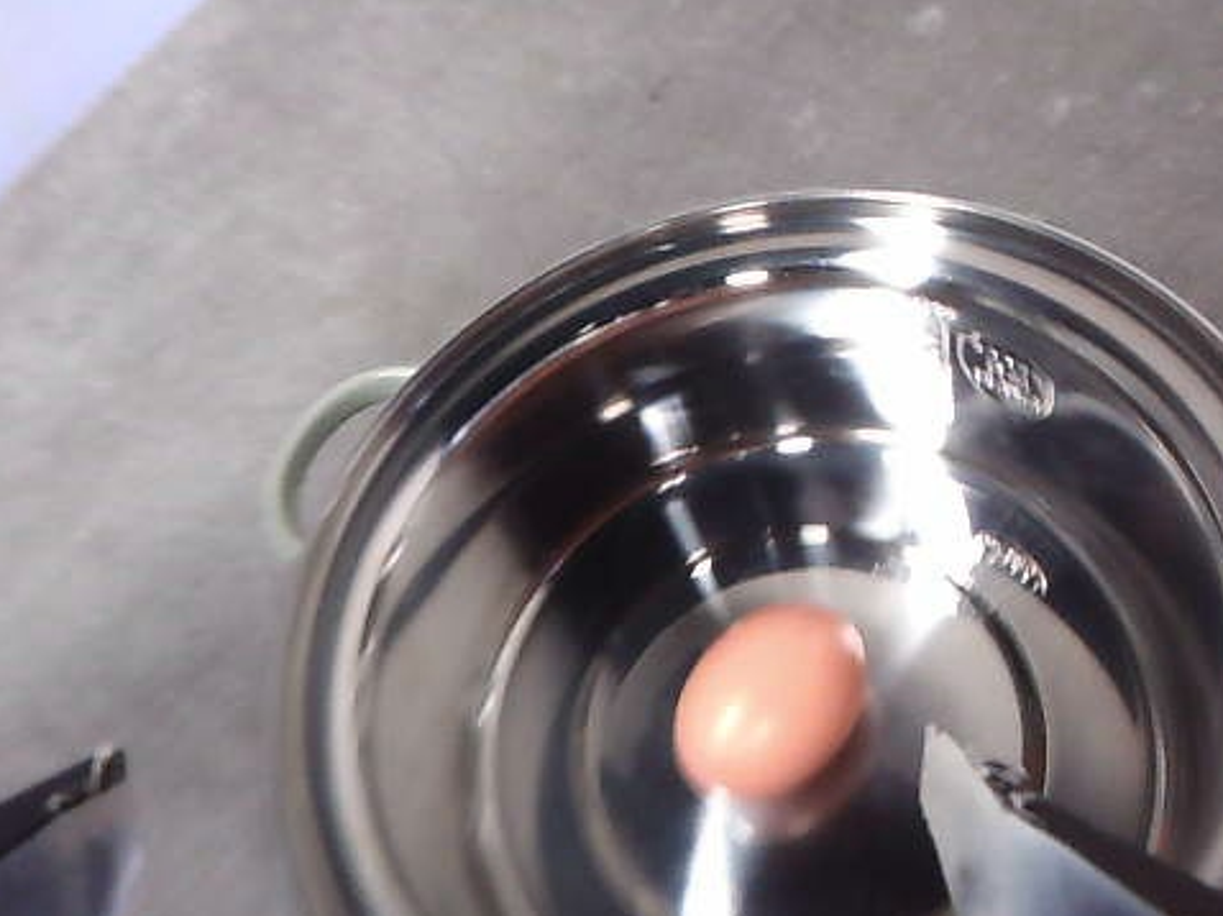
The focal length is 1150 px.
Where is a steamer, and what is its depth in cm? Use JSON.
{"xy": [474, 410], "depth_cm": 31.9}
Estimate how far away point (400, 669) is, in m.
0.32
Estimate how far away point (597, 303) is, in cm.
31.6
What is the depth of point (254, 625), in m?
0.48
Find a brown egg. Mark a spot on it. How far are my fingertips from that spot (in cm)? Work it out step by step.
Where the fingertips would meet: at (541, 782), depth ≈ 13.4 cm
Brown egg: at (776, 697), depth ≈ 29.8 cm
Ahead = object depth - fingertip depth = 29.8 - 13.4 = 16.4 cm
Right of the fingertips ≈ 6.1 cm
Down from the fingertips ≈ 1.0 cm
Distance = sqrt(ahead^2 + right^2 + down^2) = sqrt(16.4^2 + 6.1^2 + 1.0^2) = 17.5 cm
